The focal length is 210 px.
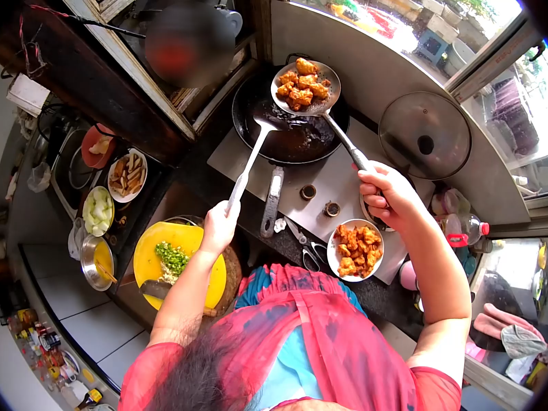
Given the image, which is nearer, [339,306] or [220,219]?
[339,306]

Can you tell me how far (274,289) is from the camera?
0.429 m

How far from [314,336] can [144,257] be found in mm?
647

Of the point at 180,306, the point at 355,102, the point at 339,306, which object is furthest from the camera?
the point at 355,102

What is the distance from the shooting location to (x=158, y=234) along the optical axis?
64.4cm

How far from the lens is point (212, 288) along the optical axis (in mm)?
636

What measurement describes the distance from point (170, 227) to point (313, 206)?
1.580 feet

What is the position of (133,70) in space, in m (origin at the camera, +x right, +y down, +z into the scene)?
(-0.272, -0.268, 0.280)

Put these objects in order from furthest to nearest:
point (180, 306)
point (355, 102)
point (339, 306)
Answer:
point (355, 102) > point (180, 306) > point (339, 306)

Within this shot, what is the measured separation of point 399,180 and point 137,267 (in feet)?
2.660

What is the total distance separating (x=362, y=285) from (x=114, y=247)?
2.892 ft

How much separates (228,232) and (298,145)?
1.088ft

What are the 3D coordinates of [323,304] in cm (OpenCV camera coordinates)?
(7.9, 15.4, 29.9)

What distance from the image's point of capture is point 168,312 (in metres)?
0.327

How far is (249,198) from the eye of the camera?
39.79 inches

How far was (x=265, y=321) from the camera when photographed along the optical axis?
25.3cm

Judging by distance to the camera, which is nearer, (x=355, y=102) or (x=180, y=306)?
(x=180, y=306)

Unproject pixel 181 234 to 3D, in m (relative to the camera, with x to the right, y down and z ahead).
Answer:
(-0.307, 0.097, 0.652)

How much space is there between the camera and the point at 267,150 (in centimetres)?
58.2

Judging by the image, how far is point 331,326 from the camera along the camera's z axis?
0.797ft

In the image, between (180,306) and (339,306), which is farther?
(180,306)

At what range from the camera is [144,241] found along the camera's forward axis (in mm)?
641

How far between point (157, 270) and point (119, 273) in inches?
8.03
